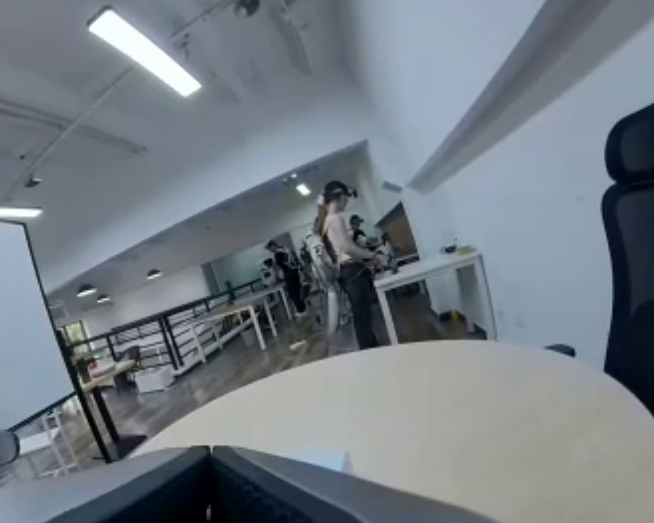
How far from the camera would you say point (452, 297) is?
1: 10.6ft
2: 5.4ft
Answer: 1: 10.6ft
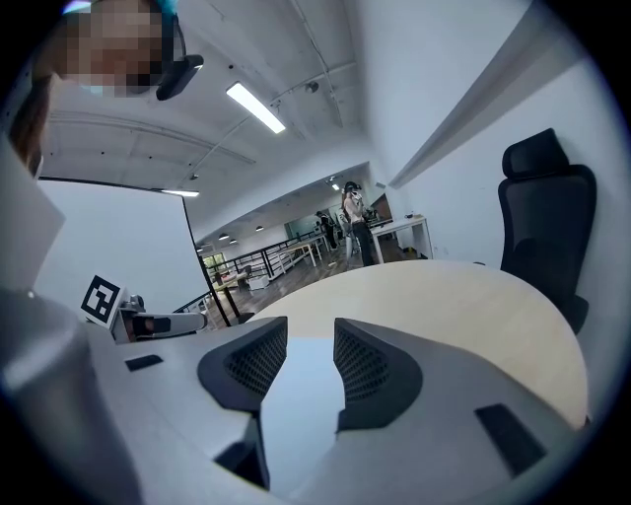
How far from the camera would you say point (247, 299) is?
1: 10.8ft
2: 7.7ft
Answer: 1: 10.8ft
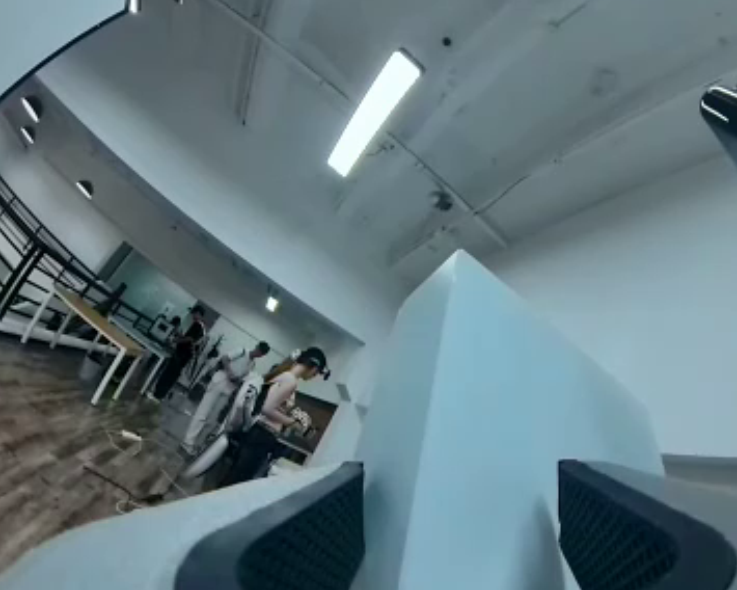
How far from the camera would you say point (277, 395) is?
1: 15.5ft
2: 10.8ft
3: 7.5ft
Answer: 3: 7.5ft
